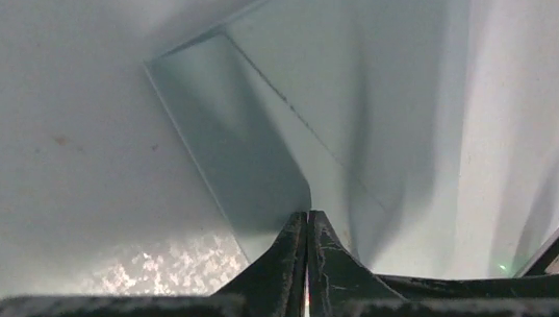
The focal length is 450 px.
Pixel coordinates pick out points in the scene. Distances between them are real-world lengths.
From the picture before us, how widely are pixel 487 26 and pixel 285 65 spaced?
0.334ft

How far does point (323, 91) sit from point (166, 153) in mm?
51

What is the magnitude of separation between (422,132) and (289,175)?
2.76 inches

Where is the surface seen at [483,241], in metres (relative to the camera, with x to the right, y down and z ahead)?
(0.143, 0.058, 0.302)

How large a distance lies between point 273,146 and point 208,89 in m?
0.030

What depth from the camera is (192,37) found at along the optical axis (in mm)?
101

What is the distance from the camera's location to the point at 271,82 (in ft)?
0.395

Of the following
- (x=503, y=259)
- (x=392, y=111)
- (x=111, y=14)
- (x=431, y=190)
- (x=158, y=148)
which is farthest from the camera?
(x=503, y=259)

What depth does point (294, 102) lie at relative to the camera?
0.129 m

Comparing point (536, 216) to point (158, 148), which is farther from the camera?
point (536, 216)

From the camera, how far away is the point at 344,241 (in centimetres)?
18.3

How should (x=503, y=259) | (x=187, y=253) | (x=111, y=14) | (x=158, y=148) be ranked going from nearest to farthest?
(x=111, y=14) → (x=158, y=148) → (x=187, y=253) → (x=503, y=259)

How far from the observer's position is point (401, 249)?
0.224 metres

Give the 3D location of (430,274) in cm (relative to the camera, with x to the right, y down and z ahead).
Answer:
(9.3, 7.1, 26.7)

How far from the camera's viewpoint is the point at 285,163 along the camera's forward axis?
0.139 m

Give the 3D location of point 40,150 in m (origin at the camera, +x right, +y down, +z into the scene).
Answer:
(-0.048, -0.002, 0.093)

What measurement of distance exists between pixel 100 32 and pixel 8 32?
0.050ft

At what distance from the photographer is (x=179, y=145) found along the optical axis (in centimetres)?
11.2

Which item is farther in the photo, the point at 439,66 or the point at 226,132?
the point at 439,66

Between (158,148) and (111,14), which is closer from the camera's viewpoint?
(111,14)

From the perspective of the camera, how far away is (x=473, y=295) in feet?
0.572

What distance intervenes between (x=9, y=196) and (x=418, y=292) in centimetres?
15.1

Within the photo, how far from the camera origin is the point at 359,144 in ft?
0.521
